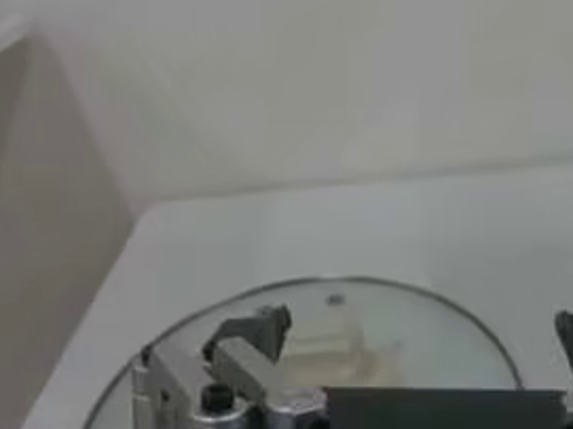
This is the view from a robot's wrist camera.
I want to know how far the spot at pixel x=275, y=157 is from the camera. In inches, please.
Looks like 29.1 inches.
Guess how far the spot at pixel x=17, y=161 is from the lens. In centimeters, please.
I'd estimate 77.2 centimeters.
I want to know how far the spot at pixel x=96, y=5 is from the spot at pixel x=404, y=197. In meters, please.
About 0.348 meters apart.
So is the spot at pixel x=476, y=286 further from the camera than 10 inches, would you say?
yes
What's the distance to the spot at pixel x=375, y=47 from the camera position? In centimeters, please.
67.2 centimeters.
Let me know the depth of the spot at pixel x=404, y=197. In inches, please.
27.0 inches or so.
